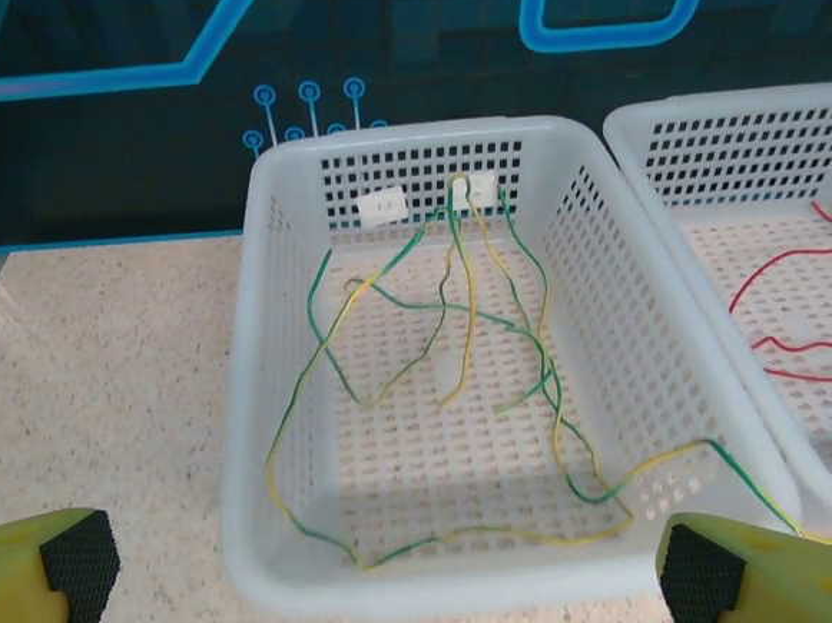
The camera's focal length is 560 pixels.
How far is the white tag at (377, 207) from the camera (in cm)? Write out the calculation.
True span: about 4.0 cm
Endpoints: (360, 213), (405, 200)
Span in pixels = sqrt((405 - 360)^2 + (213 - 200)^2) = 47 px
Depth = focal length * true span / span in pixels = 560 * 4.0 / 47 = 47.7 cm
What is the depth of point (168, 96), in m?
0.451
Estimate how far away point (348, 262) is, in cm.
49.2
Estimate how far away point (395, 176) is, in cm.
45.7
